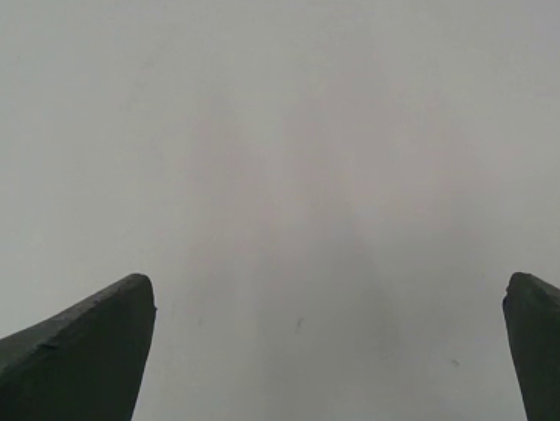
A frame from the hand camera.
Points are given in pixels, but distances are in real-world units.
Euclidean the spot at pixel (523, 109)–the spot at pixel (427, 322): 6.2 in
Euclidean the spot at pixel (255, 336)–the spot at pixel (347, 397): 2.0 in
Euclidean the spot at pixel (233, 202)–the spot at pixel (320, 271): 2.6 in
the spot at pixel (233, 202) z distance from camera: 12.7 in
